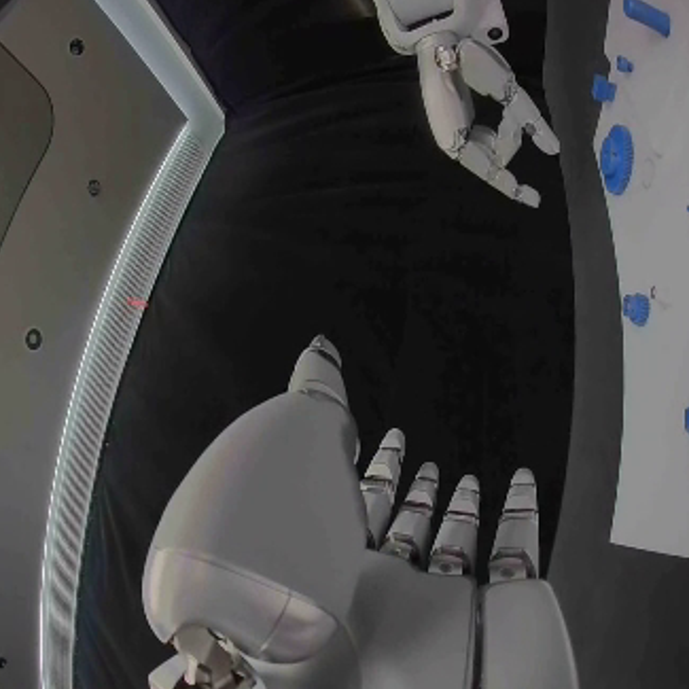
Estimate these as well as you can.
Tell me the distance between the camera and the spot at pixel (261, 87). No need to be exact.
134 cm
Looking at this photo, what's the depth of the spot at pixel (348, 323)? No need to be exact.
76 cm
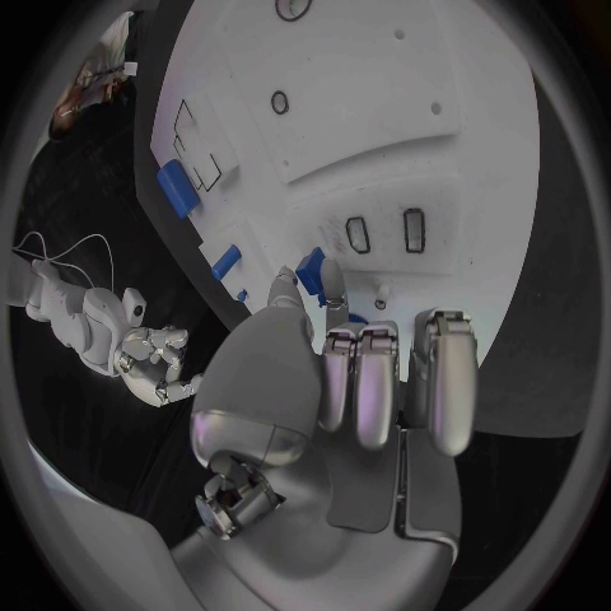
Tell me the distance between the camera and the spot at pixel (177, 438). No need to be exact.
80 cm
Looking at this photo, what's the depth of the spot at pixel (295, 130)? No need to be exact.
8 cm
